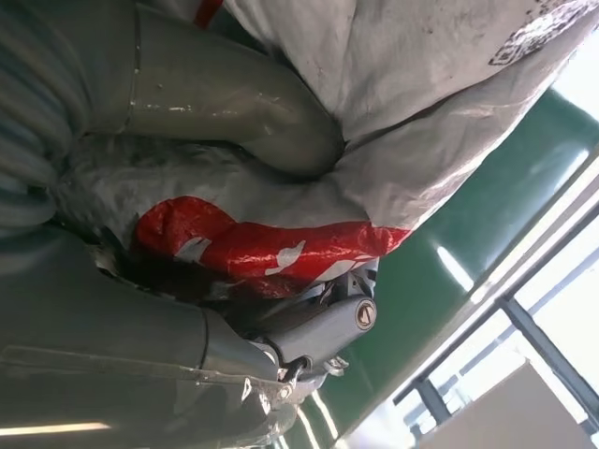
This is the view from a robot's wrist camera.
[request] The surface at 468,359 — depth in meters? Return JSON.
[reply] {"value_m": 2.21}
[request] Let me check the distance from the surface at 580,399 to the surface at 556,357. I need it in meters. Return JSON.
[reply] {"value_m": 0.21}
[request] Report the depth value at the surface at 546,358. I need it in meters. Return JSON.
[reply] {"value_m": 1.96}
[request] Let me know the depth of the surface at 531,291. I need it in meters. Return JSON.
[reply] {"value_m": 2.14}
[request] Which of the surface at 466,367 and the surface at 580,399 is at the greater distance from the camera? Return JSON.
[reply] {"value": "surface at 466,367"}
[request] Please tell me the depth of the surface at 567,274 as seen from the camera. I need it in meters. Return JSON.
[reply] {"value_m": 2.04}
